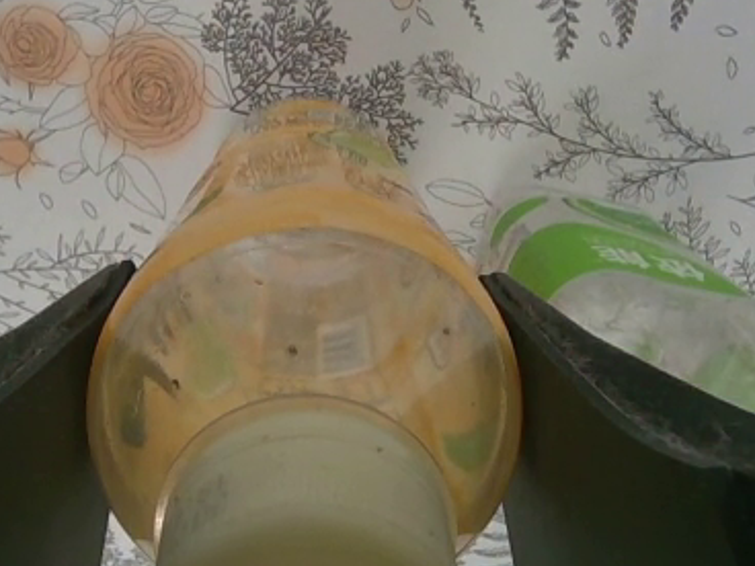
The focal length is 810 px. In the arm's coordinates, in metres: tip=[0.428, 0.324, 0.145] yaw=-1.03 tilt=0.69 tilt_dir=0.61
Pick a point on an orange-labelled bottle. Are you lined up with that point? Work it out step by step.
Orange-labelled bottle: at (302, 347)
Spot straight below the gripper: (306, 283)
Offset right in the image ≈ 0.002 m
Offset up in the image ≈ 0.003 m
Image right, in the arm's axes = (cos(yaw), sin(yaw)) = (cos(-1.03), sin(-1.03)) = (0.515, -0.857)
Image up, in the arm's axes = (-sin(yaw), cos(yaw)) = (0.857, 0.515)
Move = offset right · image right + offset up · image up = 0.002 · (0.515, -0.857) + 0.003 · (0.857, 0.515) = (0.004, 0.000) m
New position = tip + move = (0.428, 0.324) + (0.004, 0.000) = (0.432, 0.324) m
Length of the move = √(0.004² + 0.000²) = 0.004 m
Lined up (within 0.02 m)? 0.004 < 0.02, so yes
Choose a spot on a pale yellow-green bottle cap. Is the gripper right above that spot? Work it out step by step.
Pale yellow-green bottle cap: at (308, 564)
Spot straight below the gripper: (306, 283)
Offset right in the image ≈ 0.005 m
Offset up in the image ≈ -0.009 m
Image right, in the arm's axes = (cos(yaw), sin(yaw)) = (cos(-1.03), sin(-1.03)) = (0.515, -0.857)
Image up, in the arm's axes = (-sin(yaw), cos(yaw)) = (0.857, 0.515)
Move = offset right · image right + offset up · image up = 0.005 · (0.515, -0.857) + (-0.009) · (0.857, 0.515) = (-0.005, -0.009) m
New position = tip + move = (0.428, 0.324) + (-0.005, -0.009) = (0.423, 0.315) m
Length of the move = √((-0.005)² + (-0.009)²) = 0.010 m
Lined up (within 0.02 m)? 0.010 < 0.02, so yes
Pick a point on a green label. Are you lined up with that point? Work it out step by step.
Green label: at (579, 253)
Spot straight below the gripper: (306, 283)
Offset right in the image ≈ 0.063 m
Offset up in the image ≈ -0.008 m (measured in the arm's xy plane; from this camera angle, the point appears above the landing spot)
Image right, in the arm's axes = (cos(yaw), sin(yaw)) = (cos(-1.03), sin(-1.03)) = (0.515, -0.857)
Image up, in the arm's axes = (-sin(yaw), cos(yaw)) = (0.857, 0.515)
Move = offset right · image right + offset up · image up = 0.063 · (0.515, -0.857) + (-0.008) · (0.857, 0.515) = (0.026, -0.058) m
New position = tip + move = (0.428, 0.324) + (0.026, -0.058) = (0.454, 0.266) m
Length of the move = √(0.026² + (-0.058)²) = 0.064 m
Lined up (within 0.02 m)? 0.064 ≥ 0.02, so no
